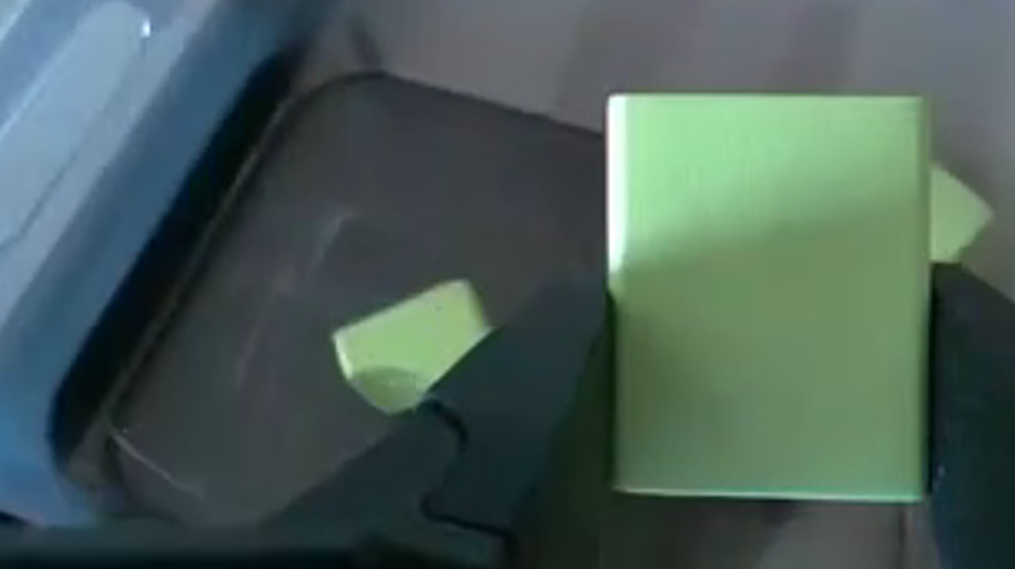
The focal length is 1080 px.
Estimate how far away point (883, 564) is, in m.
0.224
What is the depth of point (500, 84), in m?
0.284
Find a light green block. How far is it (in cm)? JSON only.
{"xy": [401, 347], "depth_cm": 21.6}
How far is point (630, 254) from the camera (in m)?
0.100
